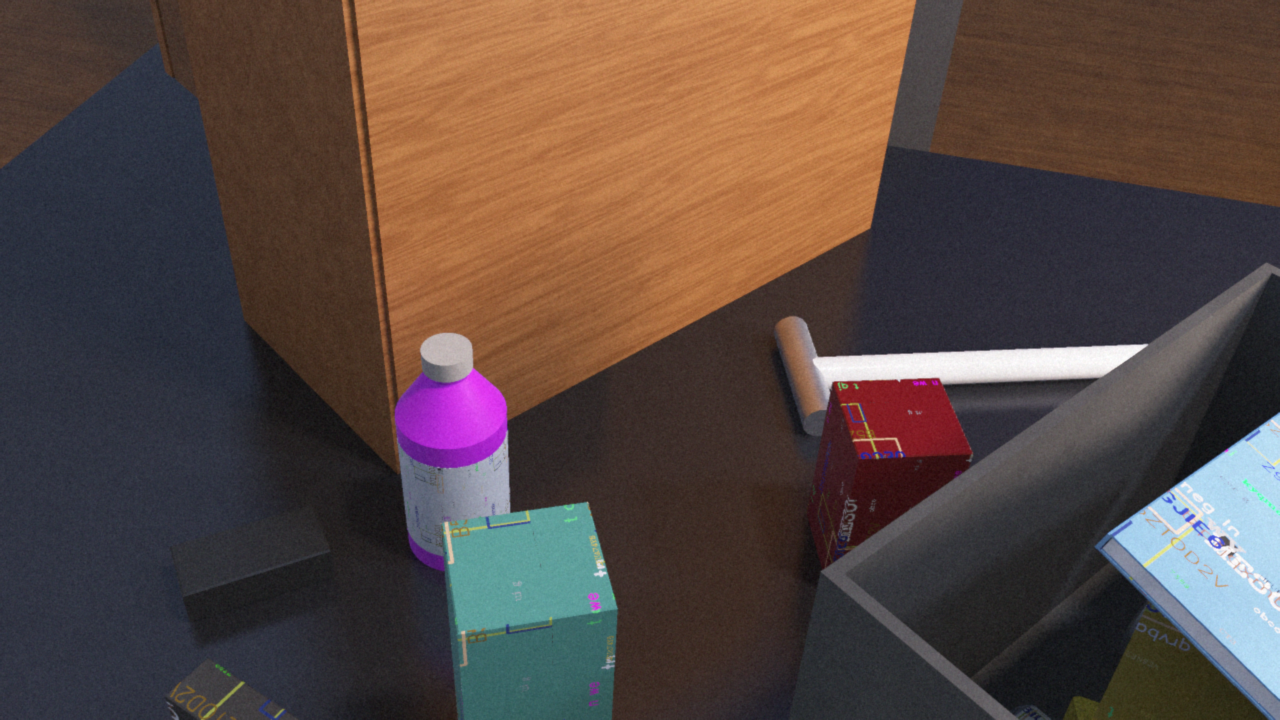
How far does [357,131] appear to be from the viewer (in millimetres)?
680

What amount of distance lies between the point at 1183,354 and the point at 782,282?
419mm

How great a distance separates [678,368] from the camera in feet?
3.141

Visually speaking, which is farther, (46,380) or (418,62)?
(46,380)

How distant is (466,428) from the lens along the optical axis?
2.363ft

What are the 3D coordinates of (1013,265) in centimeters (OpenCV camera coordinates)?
(33.3, -8.4, 108.7)

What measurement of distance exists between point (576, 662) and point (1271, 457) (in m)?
0.365

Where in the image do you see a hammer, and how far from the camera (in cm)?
(946, 365), 93.9 cm

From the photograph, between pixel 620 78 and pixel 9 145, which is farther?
pixel 9 145

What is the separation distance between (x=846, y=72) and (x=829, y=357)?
229mm

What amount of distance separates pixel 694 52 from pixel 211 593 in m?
0.470

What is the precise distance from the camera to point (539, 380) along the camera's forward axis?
2.966 ft

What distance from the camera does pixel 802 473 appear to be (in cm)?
87.5

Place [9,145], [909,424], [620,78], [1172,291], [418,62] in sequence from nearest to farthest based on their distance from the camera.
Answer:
[418,62]
[909,424]
[620,78]
[1172,291]
[9,145]

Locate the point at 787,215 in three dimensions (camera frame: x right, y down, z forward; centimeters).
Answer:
(12.3, -12.1, 101.7)

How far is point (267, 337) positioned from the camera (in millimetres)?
952

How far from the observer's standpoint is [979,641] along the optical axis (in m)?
0.712

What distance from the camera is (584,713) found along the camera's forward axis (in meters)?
0.593
